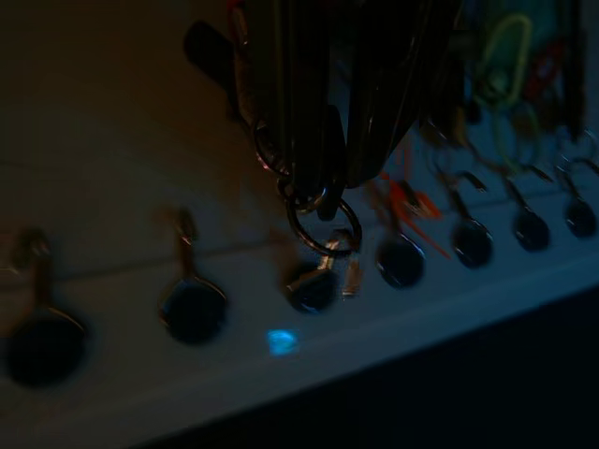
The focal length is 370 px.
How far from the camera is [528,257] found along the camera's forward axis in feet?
0.605

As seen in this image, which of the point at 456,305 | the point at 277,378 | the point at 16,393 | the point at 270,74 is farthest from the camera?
the point at 456,305

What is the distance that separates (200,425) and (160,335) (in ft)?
0.106

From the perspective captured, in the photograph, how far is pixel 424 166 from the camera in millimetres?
172

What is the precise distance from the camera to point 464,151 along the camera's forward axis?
181 mm

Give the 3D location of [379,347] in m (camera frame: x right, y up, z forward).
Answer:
(0.032, -0.047, 0.147)

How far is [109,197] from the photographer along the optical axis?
0.122 metres

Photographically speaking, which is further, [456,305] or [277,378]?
[456,305]

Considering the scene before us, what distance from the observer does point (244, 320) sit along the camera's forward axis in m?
0.130

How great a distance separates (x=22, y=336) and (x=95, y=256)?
2.9 cm

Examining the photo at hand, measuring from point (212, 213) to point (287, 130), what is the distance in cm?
6.3

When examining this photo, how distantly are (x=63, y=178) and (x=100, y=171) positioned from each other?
0.036 feet

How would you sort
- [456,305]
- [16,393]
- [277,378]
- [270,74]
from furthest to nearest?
[456,305]
[277,378]
[16,393]
[270,74]

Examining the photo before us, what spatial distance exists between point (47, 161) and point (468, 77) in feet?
0.567

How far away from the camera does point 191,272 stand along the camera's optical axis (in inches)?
4.96

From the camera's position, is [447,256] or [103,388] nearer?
[103,388]

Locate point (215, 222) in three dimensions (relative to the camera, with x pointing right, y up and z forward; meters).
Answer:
(-0.030, 0.003, 0.133)

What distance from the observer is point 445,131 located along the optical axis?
170 millimetres

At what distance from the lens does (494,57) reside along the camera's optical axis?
0.164 metres

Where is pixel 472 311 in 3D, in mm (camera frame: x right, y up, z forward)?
(78, -37, 167)

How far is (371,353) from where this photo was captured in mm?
146

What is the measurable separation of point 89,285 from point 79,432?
0.140ft

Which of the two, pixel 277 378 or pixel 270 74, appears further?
pixel 277 378
